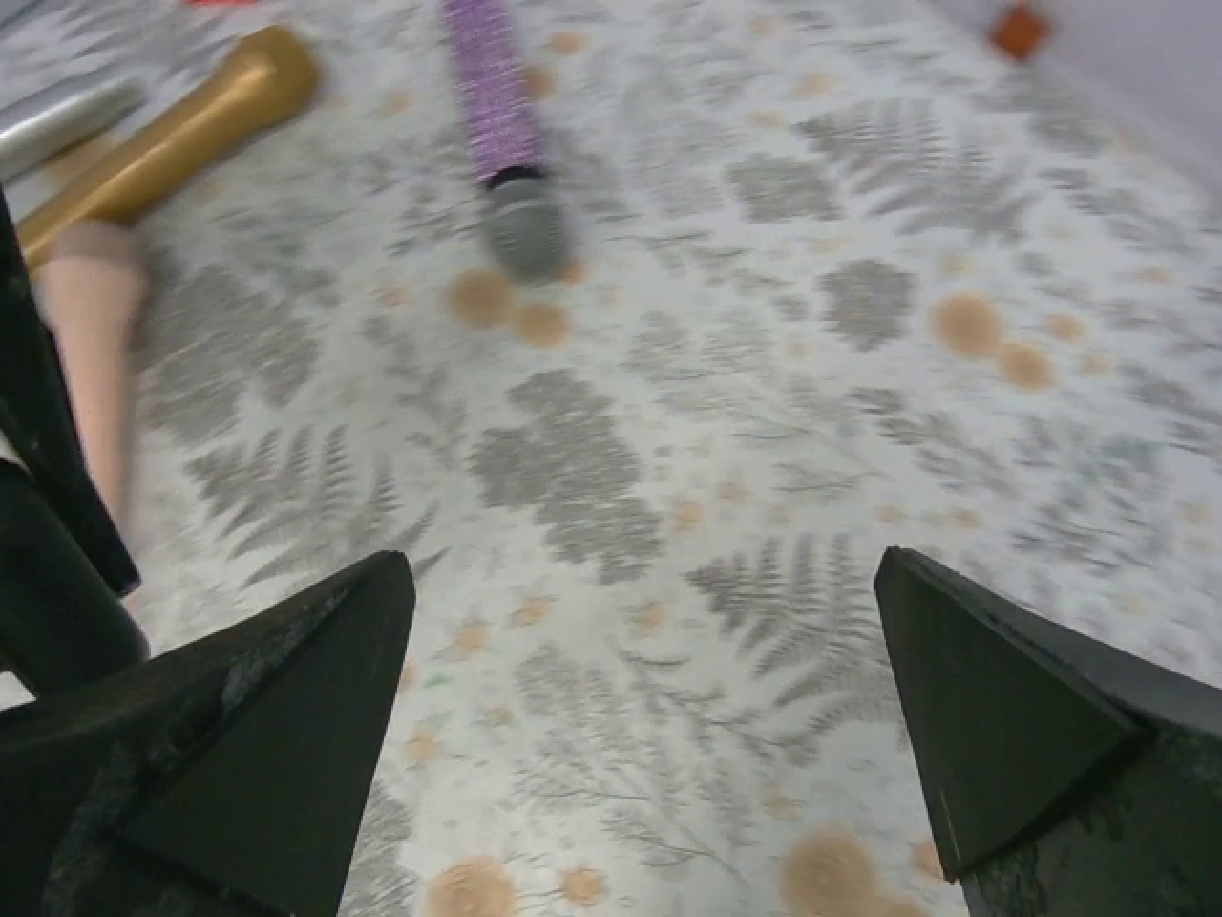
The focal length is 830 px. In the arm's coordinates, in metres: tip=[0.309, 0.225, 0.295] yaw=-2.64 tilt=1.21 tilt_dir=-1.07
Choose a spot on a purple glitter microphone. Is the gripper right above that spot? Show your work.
Purple glitter microphone: pixel (524, 230)
Spot straight below the gripper: (646, 688)
Error right in the picture ≈ -0.067 m
Error up in the picture ≈ 0.241 m
Picture right, in the arm's axes = (cos(yaw), sin(yaw)) = (cos(-2.64), sin(-2.64)) = (-0.877, -0.481)
Picture up, in the arm's axes = (-sin(yaw), cos(yaw)) = (0.481, -0.877)
Move = error right * picture right + error up * picture up = -0.067 * (-0.877, -0.481) + 0.241 * (0.481, -0.877) = (0.175, -0.179) m
Goal = tip + move = (0.309, 0.225) + (0.175, -0.179) = (0.484, 0.046) m
Distance to move = sqrt(0.175^2 + (-0.179)^2) = 0.250 m
Lined up (within 0.02 m)? 0.250 >= 0.02, so no
